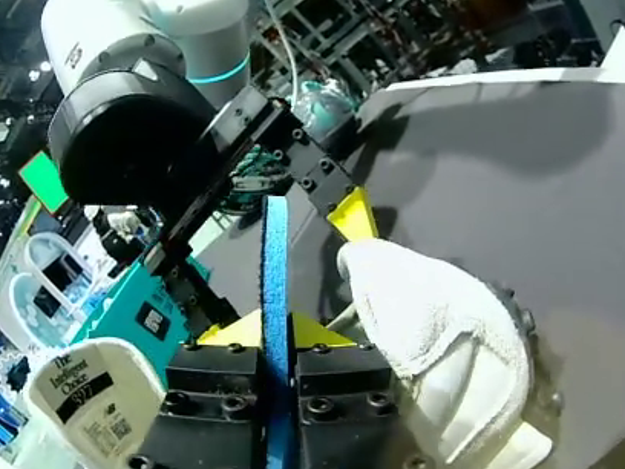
Camera distance of pixel (45, 291)?
13.7 feet or so.
How far back from the lens is pixel (389, 29)?
Looks like 6.5 feet.
Relative to the camera, is pixel (49, 216) farther off than pixel (137, 353)? Return a boolean.
true
In this picture, how far from the camera is pixel (319, 262)?
The depth is 1.3 feet.
What's the camera's distance to pixel (411, 54)?
7.5 feet.
I'm wondering how far pixel (26, 193) is from pixel (137, 353).
27.3 feet or so.
Please determine how far apart pixel (49, 216) and pixel (319, 262) are.
I'd say 26.2 feet.
Estimate the real-world distance between pixel (389, 29) and pixel (411, 54).
Roughly 1.3 feet.
